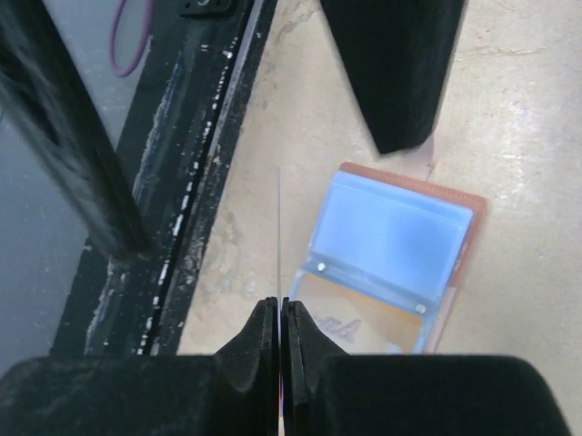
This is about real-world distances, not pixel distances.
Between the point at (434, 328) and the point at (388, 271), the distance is 4 cm.
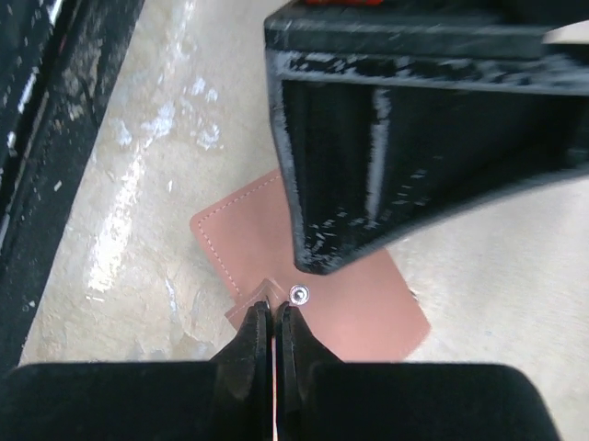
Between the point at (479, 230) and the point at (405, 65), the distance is 16 cm.
